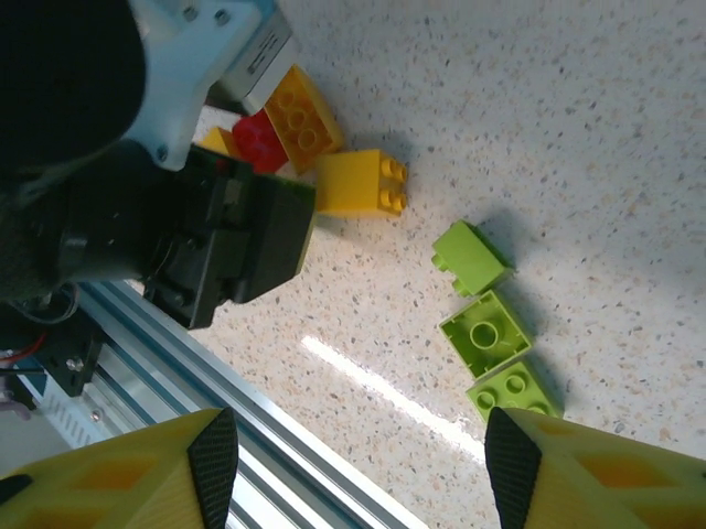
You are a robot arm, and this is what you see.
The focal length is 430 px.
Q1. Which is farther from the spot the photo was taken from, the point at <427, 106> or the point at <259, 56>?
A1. point at <427, 106>

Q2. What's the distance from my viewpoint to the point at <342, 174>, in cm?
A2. 23.0

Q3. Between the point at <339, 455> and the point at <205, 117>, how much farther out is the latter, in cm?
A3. 6.5

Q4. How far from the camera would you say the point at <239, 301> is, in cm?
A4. 19.3

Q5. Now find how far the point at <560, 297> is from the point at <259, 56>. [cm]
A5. 17.2

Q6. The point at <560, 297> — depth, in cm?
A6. 20.7

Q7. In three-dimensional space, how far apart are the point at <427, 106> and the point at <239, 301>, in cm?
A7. 14.9

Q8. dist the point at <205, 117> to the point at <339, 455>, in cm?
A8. 26.1

